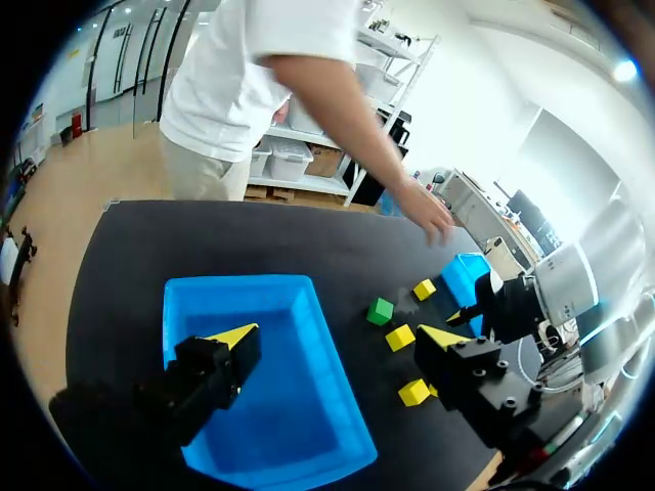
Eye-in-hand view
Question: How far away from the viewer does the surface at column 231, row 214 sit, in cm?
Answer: Maybe 36 cm.

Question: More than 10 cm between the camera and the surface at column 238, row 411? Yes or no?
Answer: yes

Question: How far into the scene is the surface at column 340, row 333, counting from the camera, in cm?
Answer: Roughly 30 cm.

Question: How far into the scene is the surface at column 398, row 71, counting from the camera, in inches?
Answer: Maybe 50 in.

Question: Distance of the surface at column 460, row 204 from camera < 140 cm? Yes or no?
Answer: no

